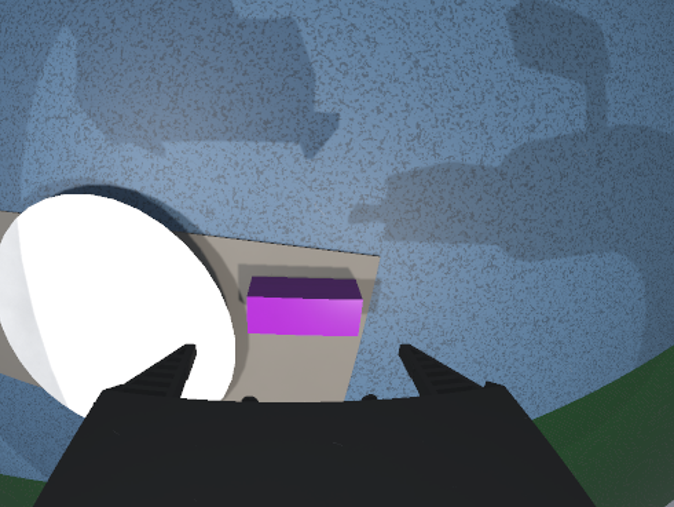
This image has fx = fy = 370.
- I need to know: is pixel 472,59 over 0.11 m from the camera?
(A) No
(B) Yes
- B
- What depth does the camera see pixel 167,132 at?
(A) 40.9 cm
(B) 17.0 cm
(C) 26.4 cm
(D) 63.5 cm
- C
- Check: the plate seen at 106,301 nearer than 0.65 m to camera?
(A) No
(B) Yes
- B
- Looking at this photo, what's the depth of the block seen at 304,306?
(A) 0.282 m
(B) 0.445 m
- A
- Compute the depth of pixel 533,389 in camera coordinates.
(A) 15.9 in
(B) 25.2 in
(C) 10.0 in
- A
